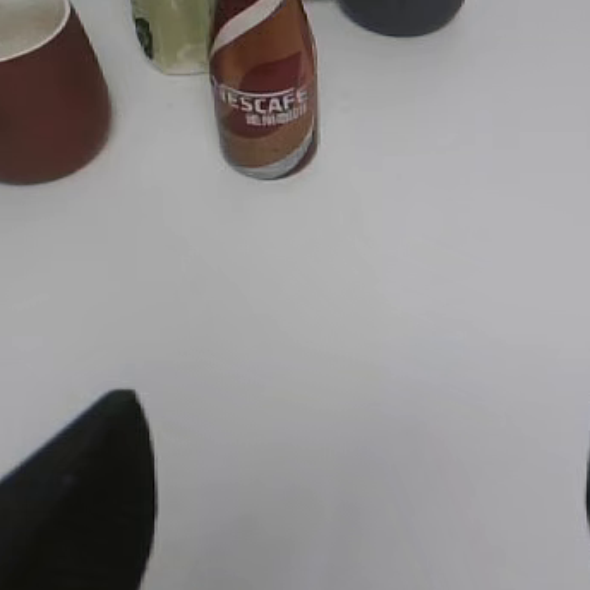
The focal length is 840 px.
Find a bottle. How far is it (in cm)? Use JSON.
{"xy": [263, 42], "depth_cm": 41.1}
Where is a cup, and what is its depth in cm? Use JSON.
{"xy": [11, 124], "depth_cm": 42.6}
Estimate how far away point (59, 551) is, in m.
0.09
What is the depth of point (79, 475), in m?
0.09
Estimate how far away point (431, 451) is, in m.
0.38
